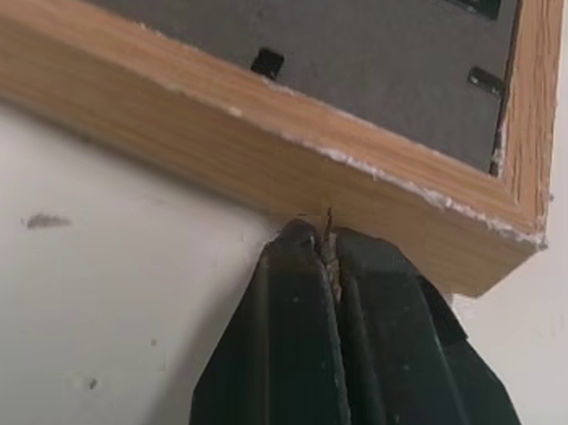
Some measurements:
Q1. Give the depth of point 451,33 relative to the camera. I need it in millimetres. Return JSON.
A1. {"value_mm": 117}

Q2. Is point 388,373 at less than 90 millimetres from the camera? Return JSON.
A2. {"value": true}

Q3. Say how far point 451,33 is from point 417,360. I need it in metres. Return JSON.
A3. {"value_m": 0.072}

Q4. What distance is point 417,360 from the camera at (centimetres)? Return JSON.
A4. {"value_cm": 6.6}

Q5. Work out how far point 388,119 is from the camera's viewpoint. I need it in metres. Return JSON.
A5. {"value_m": 0.099}

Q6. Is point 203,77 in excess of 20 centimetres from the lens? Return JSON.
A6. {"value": false}

